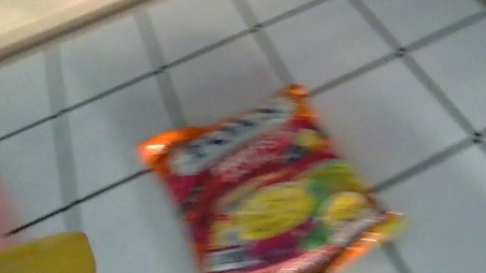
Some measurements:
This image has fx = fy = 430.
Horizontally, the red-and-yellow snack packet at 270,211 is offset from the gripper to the left.
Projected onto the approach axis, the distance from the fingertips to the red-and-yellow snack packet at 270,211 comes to 5.6 in.
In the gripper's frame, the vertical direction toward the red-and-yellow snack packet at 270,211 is down.
